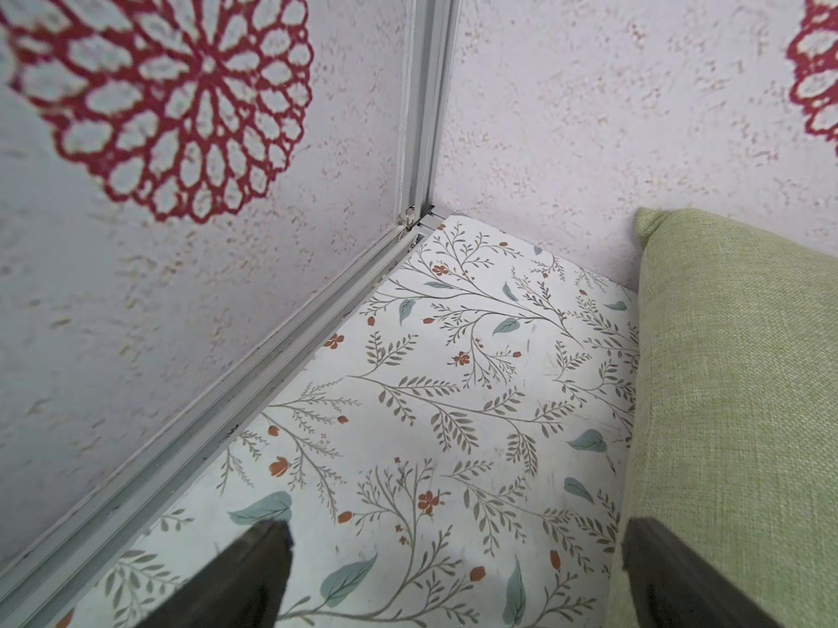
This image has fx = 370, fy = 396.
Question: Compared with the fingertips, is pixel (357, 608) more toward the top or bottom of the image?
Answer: bottom

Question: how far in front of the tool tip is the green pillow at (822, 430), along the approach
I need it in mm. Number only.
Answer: 70

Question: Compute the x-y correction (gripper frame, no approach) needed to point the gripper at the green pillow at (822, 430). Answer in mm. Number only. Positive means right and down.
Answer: 165, 29

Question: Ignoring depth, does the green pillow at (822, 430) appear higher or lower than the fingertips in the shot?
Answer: higher

